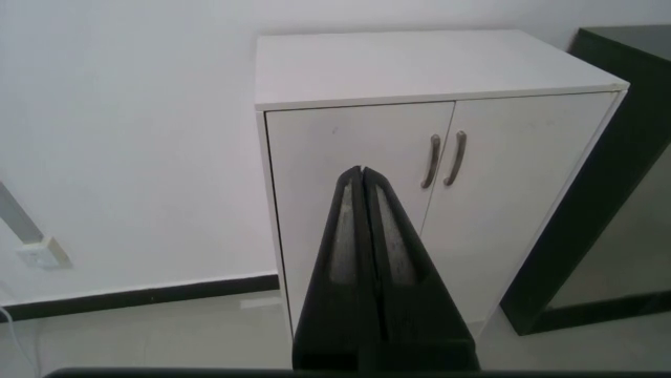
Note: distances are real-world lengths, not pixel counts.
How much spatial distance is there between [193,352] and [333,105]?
3.062 feet

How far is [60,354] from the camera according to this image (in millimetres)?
1014

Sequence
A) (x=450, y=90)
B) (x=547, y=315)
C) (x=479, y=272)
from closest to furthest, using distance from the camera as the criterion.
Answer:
(x=450, y=90), (x=479, y=272), (x=547, y=315)

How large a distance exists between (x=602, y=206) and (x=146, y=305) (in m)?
1.305

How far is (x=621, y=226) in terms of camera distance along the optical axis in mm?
773

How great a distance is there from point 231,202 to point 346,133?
54.4 centimetres

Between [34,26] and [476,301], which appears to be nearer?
[34,26]

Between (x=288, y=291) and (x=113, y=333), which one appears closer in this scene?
(x=288, y=291)

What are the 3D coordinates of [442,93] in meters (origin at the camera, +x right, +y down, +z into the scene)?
(0.148, -0.137, 0.465)

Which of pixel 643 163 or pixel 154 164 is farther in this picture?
pixel 154 164

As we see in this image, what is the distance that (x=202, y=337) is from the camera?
105.8 cm

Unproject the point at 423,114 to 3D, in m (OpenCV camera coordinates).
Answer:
(0.125, -0.111, 0.480)

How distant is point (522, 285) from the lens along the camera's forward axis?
1.040 meters

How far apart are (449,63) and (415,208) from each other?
0.247 meters

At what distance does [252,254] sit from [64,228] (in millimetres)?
493

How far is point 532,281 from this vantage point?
3.275 ft

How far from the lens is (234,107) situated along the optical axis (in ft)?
2.473

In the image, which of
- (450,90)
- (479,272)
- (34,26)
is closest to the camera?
(450,90)

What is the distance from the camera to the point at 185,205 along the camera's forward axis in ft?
2.959

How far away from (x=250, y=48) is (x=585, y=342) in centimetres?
131.1

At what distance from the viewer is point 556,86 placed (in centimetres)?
49.9

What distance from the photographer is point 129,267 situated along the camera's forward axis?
1018 mm

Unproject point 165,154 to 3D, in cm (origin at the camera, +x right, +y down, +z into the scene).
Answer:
(-39.5, -9.3, 80.1)
